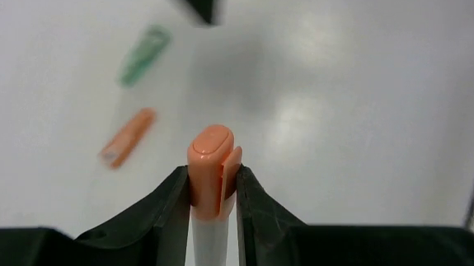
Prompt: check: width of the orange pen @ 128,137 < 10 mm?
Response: no

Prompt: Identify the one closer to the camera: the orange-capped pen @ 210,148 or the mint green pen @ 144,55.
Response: the orange-capped pen

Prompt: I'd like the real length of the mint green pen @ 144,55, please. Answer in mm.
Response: 90 mm

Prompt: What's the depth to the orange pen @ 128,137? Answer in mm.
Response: 389 mm

